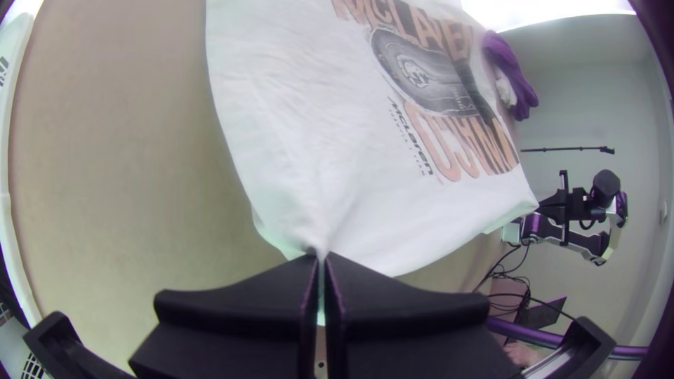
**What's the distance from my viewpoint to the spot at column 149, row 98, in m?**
0.162 metres

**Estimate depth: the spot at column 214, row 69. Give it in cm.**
18.8 centimetres

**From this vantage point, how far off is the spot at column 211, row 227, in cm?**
19.7 centimetres

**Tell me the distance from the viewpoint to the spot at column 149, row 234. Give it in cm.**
16.8 centimetres

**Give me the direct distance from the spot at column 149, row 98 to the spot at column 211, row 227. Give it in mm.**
131 millimetres

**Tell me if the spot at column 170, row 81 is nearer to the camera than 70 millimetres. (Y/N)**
N

